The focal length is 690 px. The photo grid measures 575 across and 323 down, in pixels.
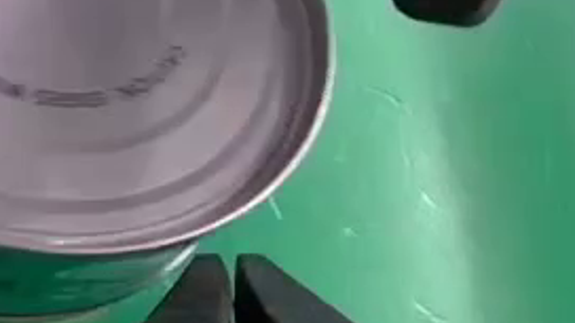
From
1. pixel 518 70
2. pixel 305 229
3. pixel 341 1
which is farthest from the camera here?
pixel 518 70

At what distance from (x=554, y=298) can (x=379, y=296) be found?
0.209 ft

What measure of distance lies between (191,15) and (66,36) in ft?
0.063

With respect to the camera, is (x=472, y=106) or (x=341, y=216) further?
(x=472, y=106)

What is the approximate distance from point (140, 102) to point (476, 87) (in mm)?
171

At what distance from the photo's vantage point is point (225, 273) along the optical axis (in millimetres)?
96

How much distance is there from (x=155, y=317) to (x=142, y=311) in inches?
2.51

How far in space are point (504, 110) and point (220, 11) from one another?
6.33 inches

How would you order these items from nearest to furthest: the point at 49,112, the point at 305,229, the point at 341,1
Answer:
the point at 49,112 → the point at 305,229 → the point at 341,1

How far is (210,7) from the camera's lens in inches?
3.85

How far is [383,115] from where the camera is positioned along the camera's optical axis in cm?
20.7

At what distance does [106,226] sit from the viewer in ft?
0.247

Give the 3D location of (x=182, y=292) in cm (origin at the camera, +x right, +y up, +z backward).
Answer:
(-1.4, -1.7, -8.8)

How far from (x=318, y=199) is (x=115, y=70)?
0.333ft

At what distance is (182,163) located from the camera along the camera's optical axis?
0.085 m

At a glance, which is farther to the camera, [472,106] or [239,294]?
[472,106]

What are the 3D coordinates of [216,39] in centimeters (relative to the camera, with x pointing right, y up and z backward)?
(-1.0, 1.7, -9.6)

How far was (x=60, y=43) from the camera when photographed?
8.2 centimetres

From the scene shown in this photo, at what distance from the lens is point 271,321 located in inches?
3.28

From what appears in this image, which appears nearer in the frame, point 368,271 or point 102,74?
point 102,74

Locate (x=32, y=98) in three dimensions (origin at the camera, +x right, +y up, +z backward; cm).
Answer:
(-3.0, 0.7, -7.7)

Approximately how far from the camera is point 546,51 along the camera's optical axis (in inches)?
10.56

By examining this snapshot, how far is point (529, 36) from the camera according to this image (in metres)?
0.267
